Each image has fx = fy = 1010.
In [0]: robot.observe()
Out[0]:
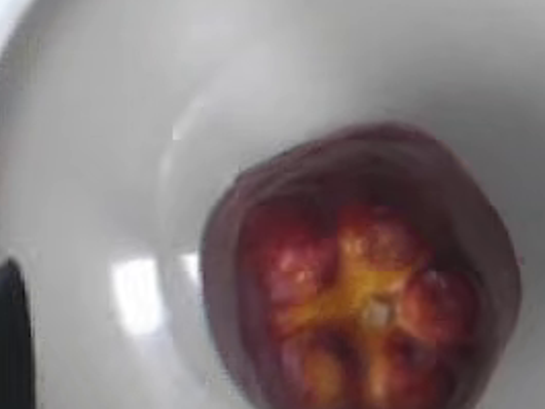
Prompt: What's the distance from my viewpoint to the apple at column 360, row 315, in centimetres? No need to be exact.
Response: 19

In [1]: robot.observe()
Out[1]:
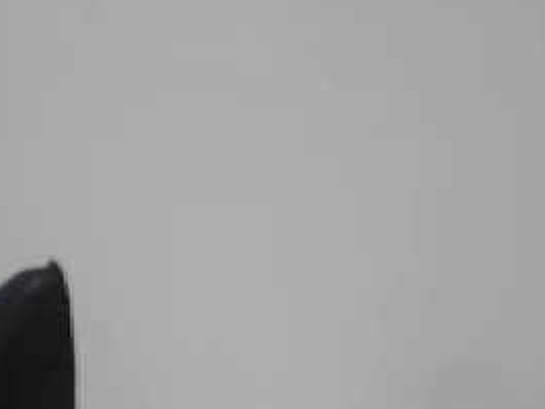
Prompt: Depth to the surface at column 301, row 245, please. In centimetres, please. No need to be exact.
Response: 38

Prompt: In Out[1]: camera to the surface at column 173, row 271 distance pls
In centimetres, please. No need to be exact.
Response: 38

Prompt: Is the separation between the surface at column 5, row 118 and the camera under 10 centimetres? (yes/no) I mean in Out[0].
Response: No

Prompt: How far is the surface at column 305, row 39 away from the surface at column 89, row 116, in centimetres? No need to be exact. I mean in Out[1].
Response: 9

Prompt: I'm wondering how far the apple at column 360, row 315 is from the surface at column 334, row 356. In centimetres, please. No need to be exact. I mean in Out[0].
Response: 1

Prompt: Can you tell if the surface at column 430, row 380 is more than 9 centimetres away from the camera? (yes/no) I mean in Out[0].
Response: Yes

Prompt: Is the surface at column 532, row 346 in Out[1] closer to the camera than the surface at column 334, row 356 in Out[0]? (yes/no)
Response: No

